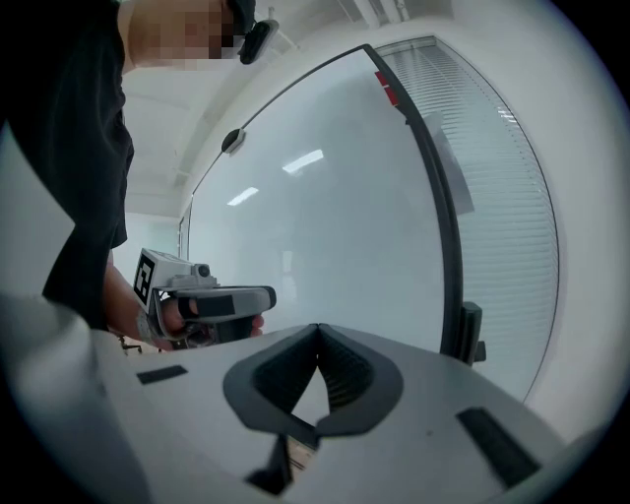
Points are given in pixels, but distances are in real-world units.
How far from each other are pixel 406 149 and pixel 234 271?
18.56 inches

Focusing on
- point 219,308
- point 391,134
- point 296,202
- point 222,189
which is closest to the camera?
point 219,308

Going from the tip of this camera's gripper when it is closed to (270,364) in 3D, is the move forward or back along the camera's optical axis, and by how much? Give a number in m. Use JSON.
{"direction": "back", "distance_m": 0.051}

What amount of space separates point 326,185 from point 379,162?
0.088 metres

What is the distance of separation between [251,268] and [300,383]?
30.9 centimetres

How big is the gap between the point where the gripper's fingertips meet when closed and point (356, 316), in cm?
11.5

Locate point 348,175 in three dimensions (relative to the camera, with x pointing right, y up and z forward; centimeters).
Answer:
(4.9, 11.4, 20.6)

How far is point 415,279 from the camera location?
15.4 centimetres

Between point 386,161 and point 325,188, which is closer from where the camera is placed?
point 386,161

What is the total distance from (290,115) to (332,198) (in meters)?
0.276

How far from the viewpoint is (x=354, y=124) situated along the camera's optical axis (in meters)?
0.199

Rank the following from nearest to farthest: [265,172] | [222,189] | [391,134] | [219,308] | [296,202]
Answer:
[219,308] → [391,134] → [296,202] → [265,172] → [222,189]

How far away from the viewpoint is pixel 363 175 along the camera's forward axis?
0.633ft

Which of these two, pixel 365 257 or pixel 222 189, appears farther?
pixel 222 189

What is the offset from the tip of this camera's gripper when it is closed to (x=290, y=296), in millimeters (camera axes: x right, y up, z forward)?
(-40, -31, 160)

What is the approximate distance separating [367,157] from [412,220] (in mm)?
113

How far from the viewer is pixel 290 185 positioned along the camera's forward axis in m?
0.274

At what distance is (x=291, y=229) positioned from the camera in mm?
268

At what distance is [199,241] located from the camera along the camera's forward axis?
0.653m

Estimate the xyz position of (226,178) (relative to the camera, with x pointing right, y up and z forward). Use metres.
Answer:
(-0.330, 0.269, 0.468)

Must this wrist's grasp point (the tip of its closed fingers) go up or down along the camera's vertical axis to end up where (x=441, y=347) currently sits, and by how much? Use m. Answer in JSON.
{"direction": "down", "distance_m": 0.063}

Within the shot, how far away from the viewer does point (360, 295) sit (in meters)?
0.193

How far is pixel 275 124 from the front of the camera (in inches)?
12.64

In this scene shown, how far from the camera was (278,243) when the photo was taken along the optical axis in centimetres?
28.9

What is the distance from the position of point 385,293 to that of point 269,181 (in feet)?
1.057

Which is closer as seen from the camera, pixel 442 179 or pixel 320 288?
pixel 442 179

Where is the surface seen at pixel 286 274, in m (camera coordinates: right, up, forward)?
(-0.055, -0.043, 0.273)
